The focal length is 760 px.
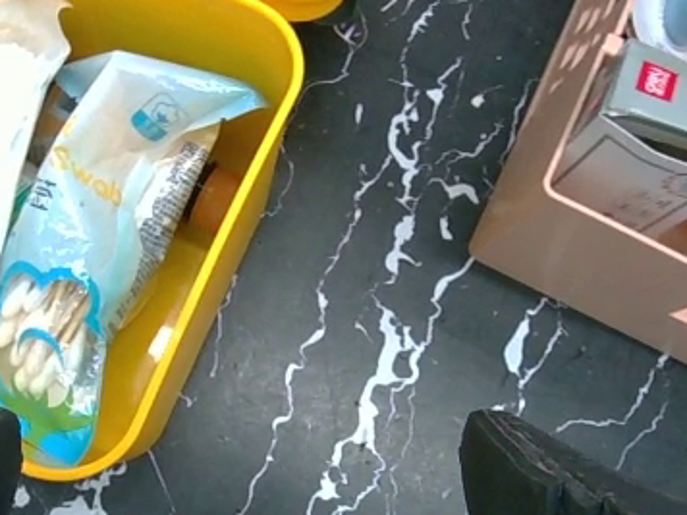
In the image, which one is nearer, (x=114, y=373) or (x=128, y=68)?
(x=128, y=68)

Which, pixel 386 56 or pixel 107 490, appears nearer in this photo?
pixel 107 490

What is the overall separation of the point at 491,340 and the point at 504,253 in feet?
0.137

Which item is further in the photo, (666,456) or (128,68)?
(666,456)

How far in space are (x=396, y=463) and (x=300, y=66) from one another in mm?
181

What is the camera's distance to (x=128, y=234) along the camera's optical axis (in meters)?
0.263

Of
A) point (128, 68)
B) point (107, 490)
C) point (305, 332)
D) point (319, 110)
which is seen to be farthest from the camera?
point (319, 110)

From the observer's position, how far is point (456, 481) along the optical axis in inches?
13.23

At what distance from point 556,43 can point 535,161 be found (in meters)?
0.115

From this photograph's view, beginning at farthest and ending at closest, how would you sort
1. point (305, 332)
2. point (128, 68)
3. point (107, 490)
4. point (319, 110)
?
point (319, 110) → point (305, 332) → point (107, 490) → point (128, 68)

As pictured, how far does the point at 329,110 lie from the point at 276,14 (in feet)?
0.435

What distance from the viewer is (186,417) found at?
325mm

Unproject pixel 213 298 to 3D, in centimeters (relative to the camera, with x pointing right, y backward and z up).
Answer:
(-4.7, -26.9, -1.5)

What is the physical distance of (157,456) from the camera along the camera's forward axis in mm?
318

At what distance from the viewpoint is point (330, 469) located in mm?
329

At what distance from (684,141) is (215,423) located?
21.0 cm

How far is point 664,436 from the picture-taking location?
0.357m

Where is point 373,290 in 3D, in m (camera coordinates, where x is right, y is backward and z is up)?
(0.013, -0.353, -0.016)

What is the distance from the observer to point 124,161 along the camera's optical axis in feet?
0.868

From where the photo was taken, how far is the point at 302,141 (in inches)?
14.45

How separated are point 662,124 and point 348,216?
5.71 inches

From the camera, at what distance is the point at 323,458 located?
0.329m

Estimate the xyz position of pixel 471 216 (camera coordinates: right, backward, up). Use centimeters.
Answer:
(6.0, -37.0, 1.8)
